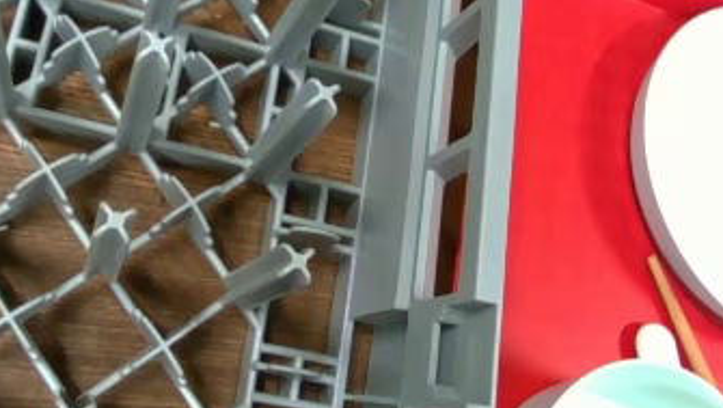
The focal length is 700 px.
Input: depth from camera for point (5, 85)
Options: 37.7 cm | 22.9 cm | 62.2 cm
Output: 22.9 cm
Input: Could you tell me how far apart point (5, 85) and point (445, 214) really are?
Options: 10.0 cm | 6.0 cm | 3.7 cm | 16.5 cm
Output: 16.5 cm
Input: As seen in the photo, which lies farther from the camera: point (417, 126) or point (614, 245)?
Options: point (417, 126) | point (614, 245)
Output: point (614, 245)
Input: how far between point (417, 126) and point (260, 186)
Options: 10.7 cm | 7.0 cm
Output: 7.0 cm
